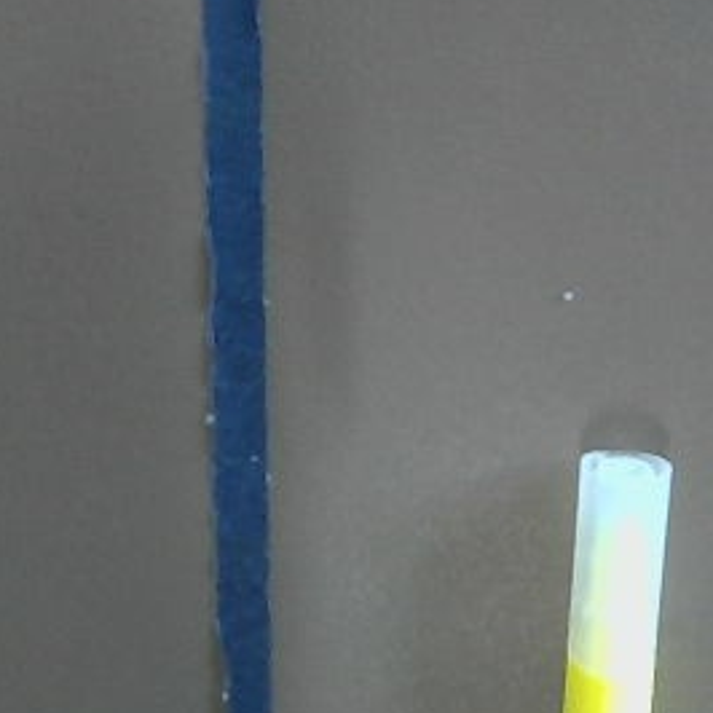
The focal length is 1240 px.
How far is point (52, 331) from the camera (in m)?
0.218
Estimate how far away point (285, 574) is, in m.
0.226
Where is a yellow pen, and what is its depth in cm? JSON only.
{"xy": [625, 486], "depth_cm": 21.7}
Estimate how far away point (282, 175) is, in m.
0.213
